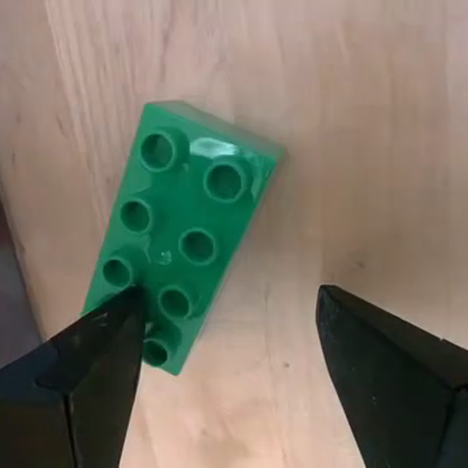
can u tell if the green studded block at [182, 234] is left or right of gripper It's left for the green studded block at [182, 234].
